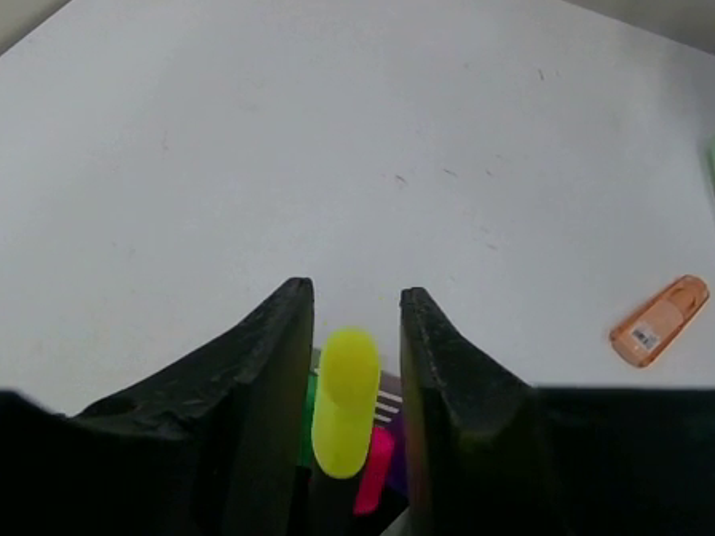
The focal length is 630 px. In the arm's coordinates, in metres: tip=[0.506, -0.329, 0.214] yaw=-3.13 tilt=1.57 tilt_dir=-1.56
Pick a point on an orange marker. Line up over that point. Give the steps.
Orange marker: pixel (645, 334)
Spot straight below the gripper: (312, 516)
Error right in the image ≈ 0.189 m
Error up in the image ≈ 0.106 m
Image right, in the arm's axes = (cos(yaw), sin(yaw)) = (cos(-3.13), sin(-3.13)) = (-1.000, -0.012)
Image up, in the arm's axes = (-sin(yaw), cos(yaw)) = (0.012, -1.000)
Move = error right · image right + error up · image up = 0.189 · (-1.000, -0.012) + 0.106 · (0.012, -1.000) = (-0.188, -0.108) m
New position = tip + move = (0.506, -0.329) + (-0.188, -0.108) = (0.318, -0.437) m
Length of the move = √((-0.188)² + (-0.108)²) = 0.217 m
Lined up to begin with (within 0.02 m)? 0.217 ≥ 0.02, so no
